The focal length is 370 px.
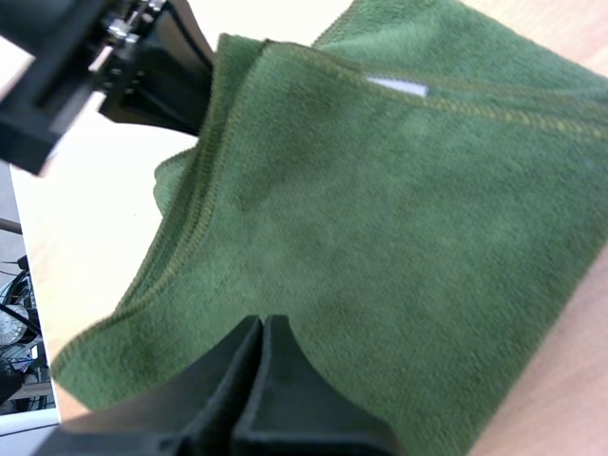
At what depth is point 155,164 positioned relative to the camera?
0.246 meters

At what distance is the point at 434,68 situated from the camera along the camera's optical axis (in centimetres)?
17.0

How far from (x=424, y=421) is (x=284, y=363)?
0.070m

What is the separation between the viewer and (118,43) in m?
0.135

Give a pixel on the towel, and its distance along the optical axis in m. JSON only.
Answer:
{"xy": [380, 219], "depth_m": 0.153}

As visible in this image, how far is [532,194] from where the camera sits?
136 millimetres

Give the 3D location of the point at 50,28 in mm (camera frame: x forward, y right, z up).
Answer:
(122, -86, 68)

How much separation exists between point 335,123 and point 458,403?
0.125 meters

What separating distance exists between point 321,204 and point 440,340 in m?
0.075

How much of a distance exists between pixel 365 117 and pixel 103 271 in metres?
0.188

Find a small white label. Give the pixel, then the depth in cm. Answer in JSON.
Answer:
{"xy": [397, 87], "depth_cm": 16.9}

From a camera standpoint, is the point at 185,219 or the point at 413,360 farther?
the point at 185,219

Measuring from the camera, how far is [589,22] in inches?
6.96

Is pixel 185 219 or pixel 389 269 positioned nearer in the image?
pixel 389 269

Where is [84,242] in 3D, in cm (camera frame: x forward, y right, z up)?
(24.9, -15.3, -0.8)

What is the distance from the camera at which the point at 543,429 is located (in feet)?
0.454

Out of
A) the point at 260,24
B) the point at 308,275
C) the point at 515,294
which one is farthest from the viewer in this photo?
the point at 260,24

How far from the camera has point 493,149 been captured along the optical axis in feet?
0.474

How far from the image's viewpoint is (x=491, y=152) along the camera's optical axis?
0.144m
